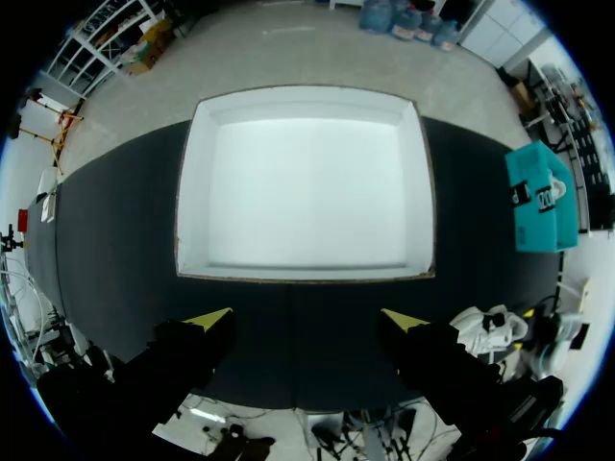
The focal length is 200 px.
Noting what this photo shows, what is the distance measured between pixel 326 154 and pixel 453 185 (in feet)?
0.934

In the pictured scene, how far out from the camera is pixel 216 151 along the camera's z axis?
1.144ft

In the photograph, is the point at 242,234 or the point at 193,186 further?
the point at 242,234

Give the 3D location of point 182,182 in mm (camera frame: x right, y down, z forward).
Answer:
(-187, -78, 252)

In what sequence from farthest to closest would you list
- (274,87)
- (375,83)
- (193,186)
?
1. (375,83)
2. (193,186)
3. (274,87)

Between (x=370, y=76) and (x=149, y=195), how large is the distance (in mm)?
590

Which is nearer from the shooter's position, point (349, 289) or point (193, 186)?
point (193, 186)

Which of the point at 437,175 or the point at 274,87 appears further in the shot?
the point at 437,175

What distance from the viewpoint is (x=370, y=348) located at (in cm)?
35.0

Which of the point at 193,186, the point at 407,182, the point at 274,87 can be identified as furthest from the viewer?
the point at 407,182

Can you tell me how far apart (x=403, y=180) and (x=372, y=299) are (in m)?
0.233

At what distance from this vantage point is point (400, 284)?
35.0 centimetres

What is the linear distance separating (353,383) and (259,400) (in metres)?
0.222

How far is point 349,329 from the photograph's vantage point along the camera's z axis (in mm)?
351

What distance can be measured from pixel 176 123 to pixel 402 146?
1.676 ft

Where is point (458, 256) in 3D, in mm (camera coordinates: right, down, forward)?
(325, 46, 349)

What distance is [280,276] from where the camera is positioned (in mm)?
285

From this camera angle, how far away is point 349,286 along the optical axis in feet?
1.152

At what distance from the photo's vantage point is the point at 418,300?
0.350m

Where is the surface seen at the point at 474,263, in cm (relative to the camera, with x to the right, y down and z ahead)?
(38.1, 6.4, 34.8)

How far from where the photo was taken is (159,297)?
352mm

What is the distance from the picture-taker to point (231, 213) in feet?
1.141

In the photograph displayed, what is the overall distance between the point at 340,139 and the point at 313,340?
15.10 inches
